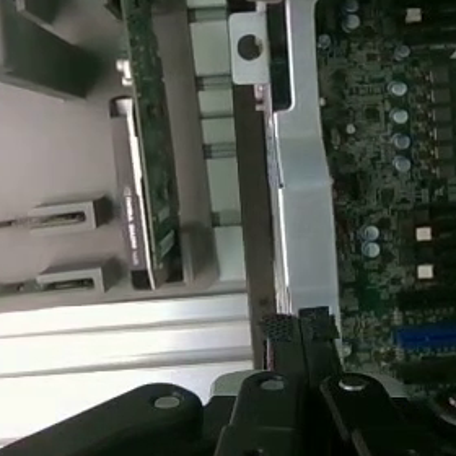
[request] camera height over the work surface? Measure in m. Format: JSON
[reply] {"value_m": 0.373}
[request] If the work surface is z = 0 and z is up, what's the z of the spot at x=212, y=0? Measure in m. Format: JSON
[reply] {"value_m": 0.000}
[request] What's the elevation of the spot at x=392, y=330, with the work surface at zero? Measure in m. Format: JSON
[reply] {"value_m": 0.018}
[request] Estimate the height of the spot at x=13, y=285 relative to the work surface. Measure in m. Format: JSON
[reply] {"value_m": 0.016}
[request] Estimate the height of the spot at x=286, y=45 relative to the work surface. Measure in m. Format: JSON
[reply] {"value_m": 0.152}
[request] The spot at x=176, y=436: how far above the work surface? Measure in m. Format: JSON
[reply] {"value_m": 0.277}
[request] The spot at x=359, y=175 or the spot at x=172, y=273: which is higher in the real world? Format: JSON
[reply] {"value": "spot at x=172, y=273"}
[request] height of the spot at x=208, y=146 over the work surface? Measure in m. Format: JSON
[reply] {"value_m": 0.000}
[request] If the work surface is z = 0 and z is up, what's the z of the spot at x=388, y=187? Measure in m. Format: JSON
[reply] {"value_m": 0.019}
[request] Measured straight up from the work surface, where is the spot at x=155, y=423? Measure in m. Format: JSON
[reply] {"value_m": 0.279}
